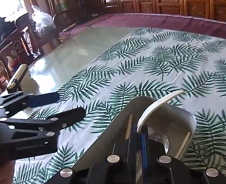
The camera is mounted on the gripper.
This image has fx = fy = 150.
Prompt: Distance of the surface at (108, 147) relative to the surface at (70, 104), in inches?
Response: approx. 7.6 inches

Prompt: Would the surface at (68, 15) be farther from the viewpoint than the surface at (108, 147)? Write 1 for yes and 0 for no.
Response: 1

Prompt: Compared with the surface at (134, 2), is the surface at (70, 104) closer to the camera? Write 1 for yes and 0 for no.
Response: 1

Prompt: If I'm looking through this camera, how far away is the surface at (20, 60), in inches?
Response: approx. 39.8 inches

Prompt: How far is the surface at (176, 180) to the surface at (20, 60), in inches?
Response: approx. 49.4 inches

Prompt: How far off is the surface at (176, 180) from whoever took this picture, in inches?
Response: approx. 2.3 inches

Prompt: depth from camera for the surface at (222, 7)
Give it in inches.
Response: approx. 29.3 inches

